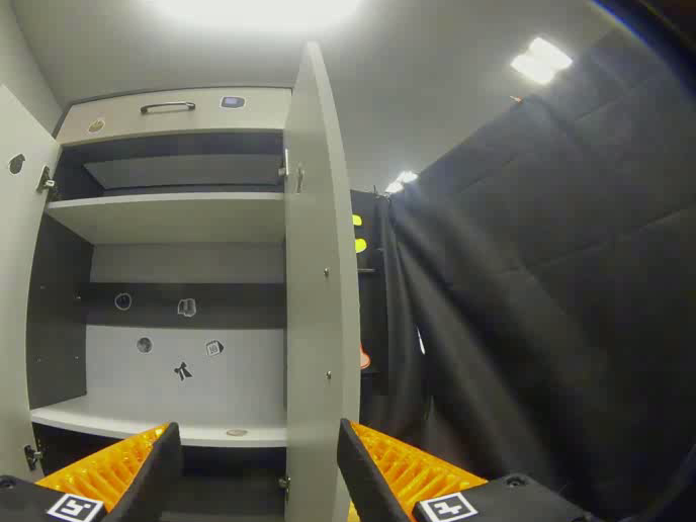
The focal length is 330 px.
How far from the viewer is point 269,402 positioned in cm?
67.3

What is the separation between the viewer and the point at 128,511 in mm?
47

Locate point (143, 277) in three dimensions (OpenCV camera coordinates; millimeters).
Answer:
(-491, 39, 669)

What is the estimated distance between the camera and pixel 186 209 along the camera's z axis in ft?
1.781

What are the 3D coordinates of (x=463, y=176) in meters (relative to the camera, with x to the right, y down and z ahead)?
(0.482, -0.382, 1.213)

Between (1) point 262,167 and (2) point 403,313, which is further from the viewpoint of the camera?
(2) point 403,313

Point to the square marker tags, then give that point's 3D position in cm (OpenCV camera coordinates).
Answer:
(74, 509), at (-6.3, 7.2, 3.4)

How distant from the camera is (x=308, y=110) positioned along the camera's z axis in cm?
36.0

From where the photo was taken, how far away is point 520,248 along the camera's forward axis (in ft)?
3.081

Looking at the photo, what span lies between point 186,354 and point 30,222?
18.94 inches

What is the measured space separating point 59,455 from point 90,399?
20.0 cm

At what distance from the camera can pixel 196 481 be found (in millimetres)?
476

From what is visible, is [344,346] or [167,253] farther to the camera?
[167,253]

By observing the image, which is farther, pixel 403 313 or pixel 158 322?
pixel 403 313

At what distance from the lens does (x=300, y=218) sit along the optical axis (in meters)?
0.404

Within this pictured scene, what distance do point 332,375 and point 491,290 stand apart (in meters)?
0.921

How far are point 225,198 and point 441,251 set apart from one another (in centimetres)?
95.2

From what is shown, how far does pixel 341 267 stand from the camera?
245 millimetres
